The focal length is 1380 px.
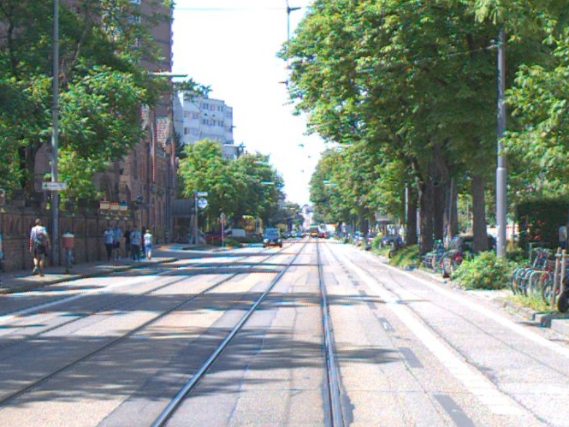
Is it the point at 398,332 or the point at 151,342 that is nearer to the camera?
the point at 151,342

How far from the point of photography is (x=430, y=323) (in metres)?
24.3

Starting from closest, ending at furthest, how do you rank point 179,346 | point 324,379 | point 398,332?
1. point 324,379
2. point 179,346
3. point 398,332

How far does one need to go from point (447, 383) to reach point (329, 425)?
349cm

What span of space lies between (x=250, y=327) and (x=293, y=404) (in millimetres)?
10368

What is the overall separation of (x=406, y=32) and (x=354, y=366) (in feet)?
86.0

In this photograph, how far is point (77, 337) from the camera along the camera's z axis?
2102 cm

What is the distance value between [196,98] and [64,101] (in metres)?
6.30

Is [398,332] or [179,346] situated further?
[398,332]

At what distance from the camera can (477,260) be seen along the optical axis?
39.1m

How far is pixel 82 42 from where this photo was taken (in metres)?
64.7

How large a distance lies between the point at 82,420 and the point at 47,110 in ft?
176

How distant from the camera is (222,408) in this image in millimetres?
12246

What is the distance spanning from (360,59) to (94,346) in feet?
79.8

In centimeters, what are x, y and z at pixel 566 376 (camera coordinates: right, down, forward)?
(319, 176, 1554)

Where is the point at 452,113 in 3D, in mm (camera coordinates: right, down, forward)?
(4953, -2822, 40690)

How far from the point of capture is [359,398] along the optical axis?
42.7ft

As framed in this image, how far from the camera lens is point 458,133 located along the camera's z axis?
41304 millimetres

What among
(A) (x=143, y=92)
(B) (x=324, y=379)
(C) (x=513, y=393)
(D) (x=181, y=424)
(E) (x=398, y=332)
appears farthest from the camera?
(A) (x=143, y=92)

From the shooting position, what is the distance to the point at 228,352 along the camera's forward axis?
18434mm

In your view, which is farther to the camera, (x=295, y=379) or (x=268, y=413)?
(x=295, y=379)

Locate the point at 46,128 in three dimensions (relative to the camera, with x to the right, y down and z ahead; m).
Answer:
(-10.60, -3.59, 62.27)

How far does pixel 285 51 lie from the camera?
59733mm
